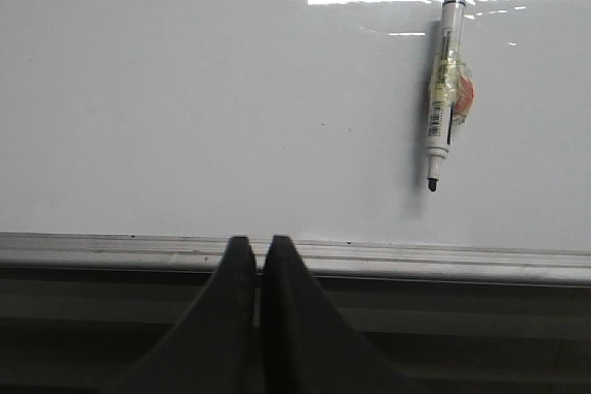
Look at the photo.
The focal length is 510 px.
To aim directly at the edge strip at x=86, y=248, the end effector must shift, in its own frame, down.
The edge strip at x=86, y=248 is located 23.9 cm from the end effector's fingertips.
